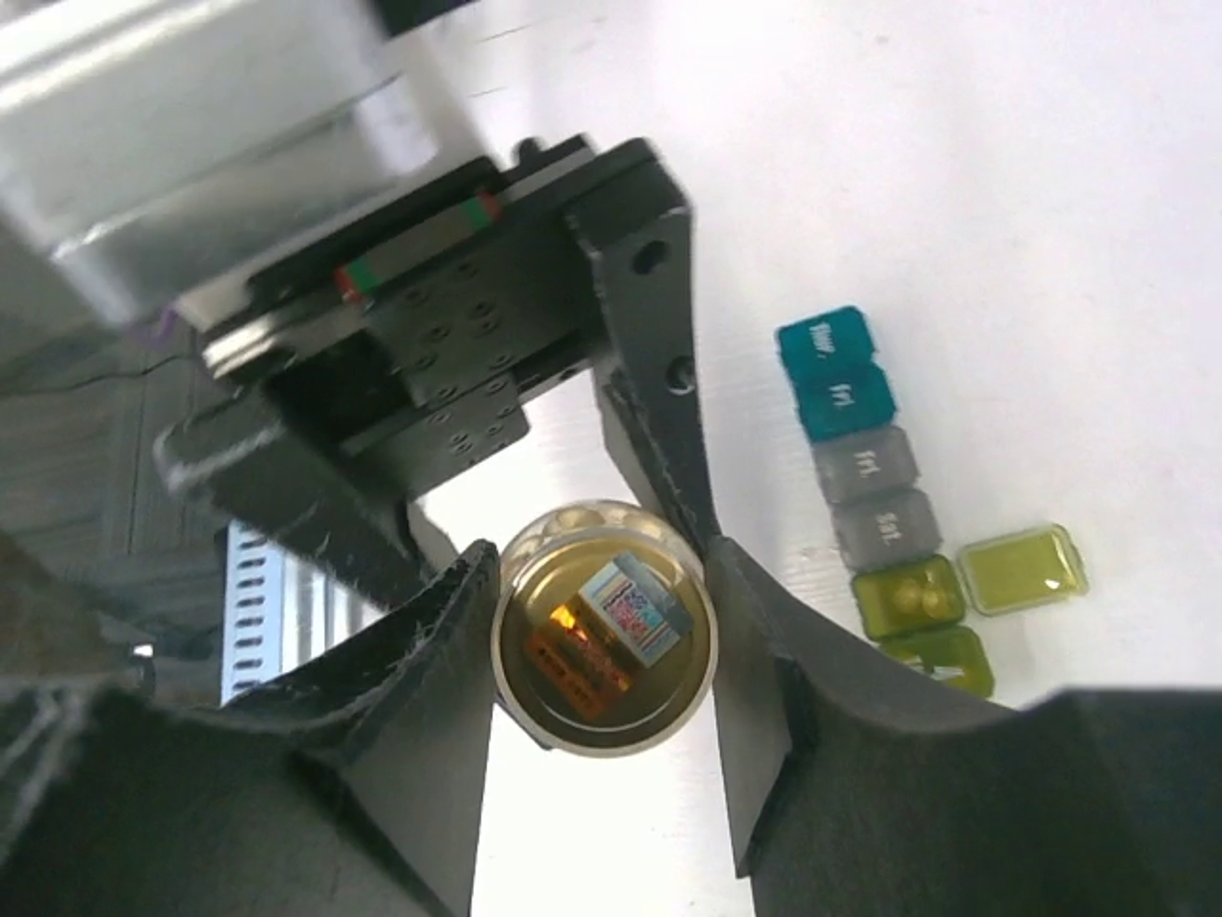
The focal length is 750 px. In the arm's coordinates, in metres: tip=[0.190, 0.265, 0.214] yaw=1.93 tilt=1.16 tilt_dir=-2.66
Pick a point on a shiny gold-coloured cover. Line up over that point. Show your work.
Shiny gold-coloured cover: pixel (608, 650)
Spot straight below the gripper: (606, 551)
Error right in the image ≈ 0.006 m
Error up in the image ≈ -0.019 m
Image right, in the arm's axes = (cos(yaw), sin(yaw)) = (cos(1.93), sin(1.93)) = (-0.352, 0.936)
Image up, in the arm's axes = (-sin(yaw), cos(yaw)) = (-0.936, -0.352)
Move = error right · image right + error up · image up = 0.006 · (-0.352, 0.936) + (-0.019) · (-0.936, -0.352) = (0.016, 0.012) m
Target = tip + move = (0.190, 0.265) + (0.016, 0.012) = (0.206, 0.277) m
Length of the move = √(0.016² + 0.012²) = 0.02000 m
Lined up already (within 0.02 m)? 0.02000 ≥ 0.02, so no
